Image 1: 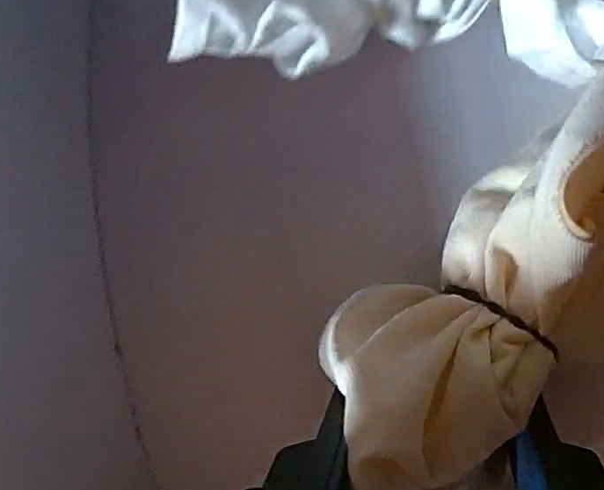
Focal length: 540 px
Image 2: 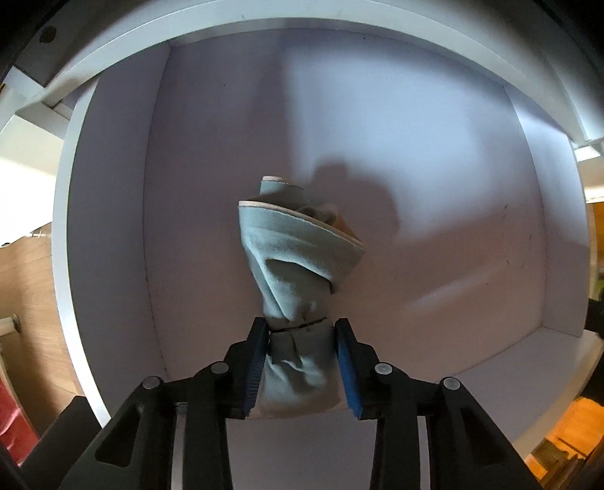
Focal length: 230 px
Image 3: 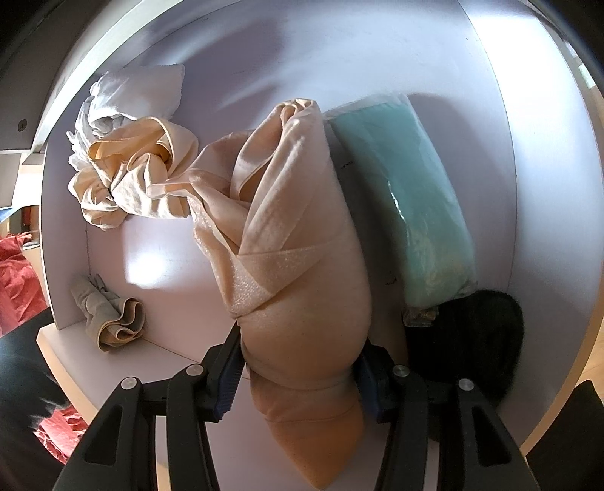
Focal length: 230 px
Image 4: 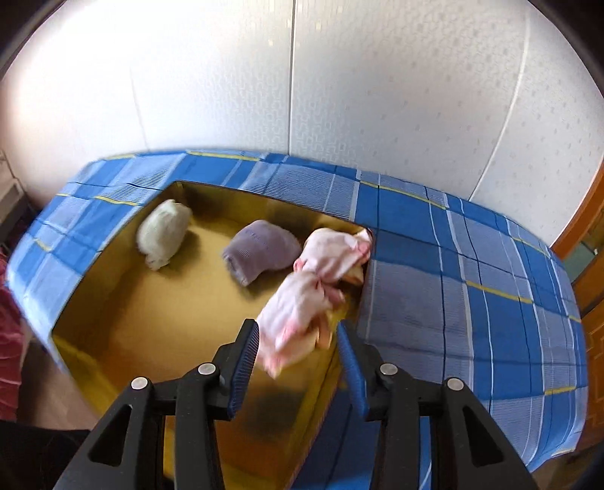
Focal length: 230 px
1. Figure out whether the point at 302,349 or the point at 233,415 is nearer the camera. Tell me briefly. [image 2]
The point at 233,415.
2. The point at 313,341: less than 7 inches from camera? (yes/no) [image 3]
yes
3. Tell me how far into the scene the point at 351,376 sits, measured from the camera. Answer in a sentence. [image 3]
Its depth is about 3.7 inches.
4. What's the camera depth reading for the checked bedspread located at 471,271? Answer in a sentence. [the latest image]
The camera is 10.4 inches from the checked bedspread located at 471,271.
